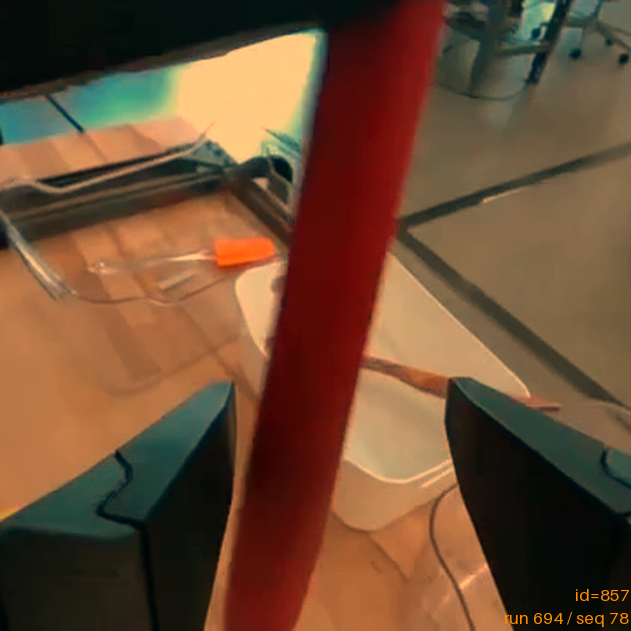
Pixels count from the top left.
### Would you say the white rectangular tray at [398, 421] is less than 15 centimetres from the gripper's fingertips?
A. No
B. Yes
A

